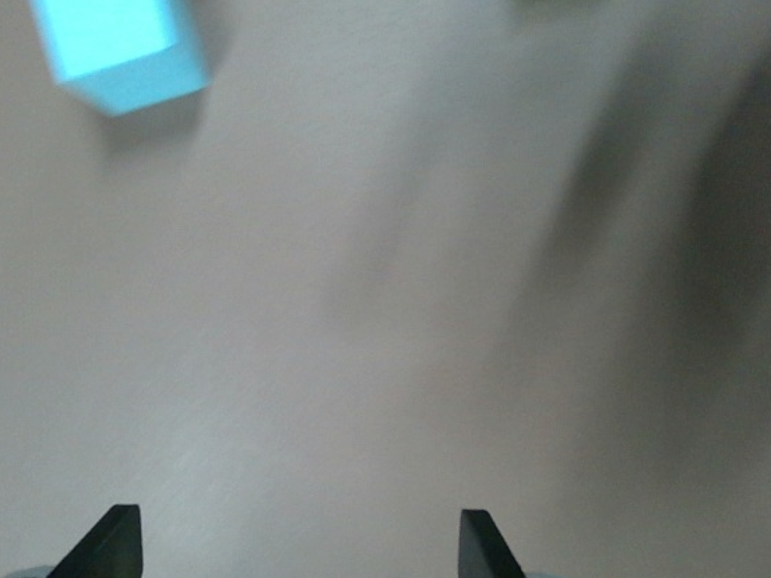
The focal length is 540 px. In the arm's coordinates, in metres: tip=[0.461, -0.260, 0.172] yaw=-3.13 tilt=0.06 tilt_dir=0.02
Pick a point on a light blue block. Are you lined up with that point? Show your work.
Light blue block: pixel (125, 50)
Where the gripper would land: (336, 405)
Offset right in the picture ≈ -0.098 m
Offset up in the picture ≈ 0.196 m
Picture right, in the arm's axes = (cos(yaw), sin(yaw)) = (cos(-3.13), sin(-3.13)) = (-1.000, -0.012)
Picture up, in the arm's axes = (-sin(yaw), cos(yaw)) = (0.012, -1.000)
Move = offset right * picture right + offset up * picture up = -0.098 * (-1.000, -0.012) + 0.196 * (0.012, -1.000) = (0.100, -0.195) m
New position = tip + move = (0.461, -0.260) + (0.100, -0.195) = (0.561, -0.455) m
Length of the move = sqrt(0.100^2 + (-0.195)^2) = 0.219 m
Lined up (within 0.02 m)? 0.219 >= 0.02, so no
